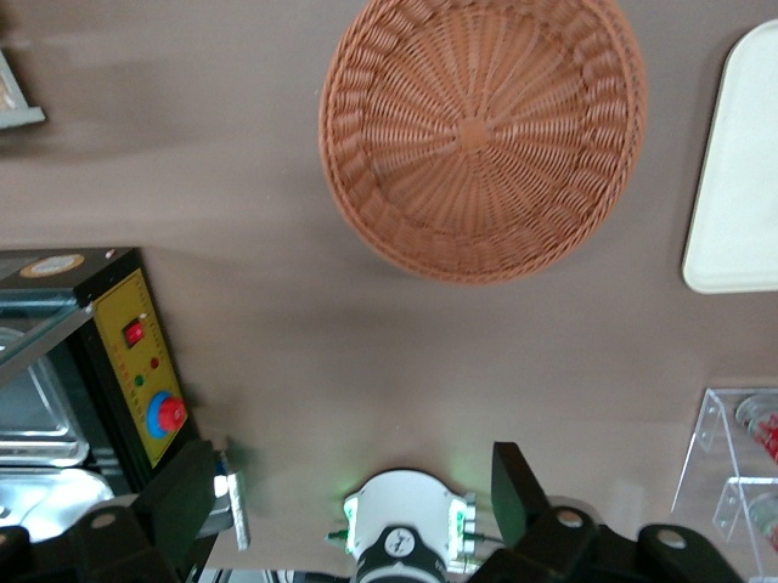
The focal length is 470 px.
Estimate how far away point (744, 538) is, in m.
0.707
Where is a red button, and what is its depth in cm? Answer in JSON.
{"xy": [135, 333], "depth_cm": 54.7}
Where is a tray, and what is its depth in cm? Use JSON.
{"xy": [742, 159], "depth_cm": 47.0}
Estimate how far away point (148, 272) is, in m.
0.579
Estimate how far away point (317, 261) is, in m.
0.556
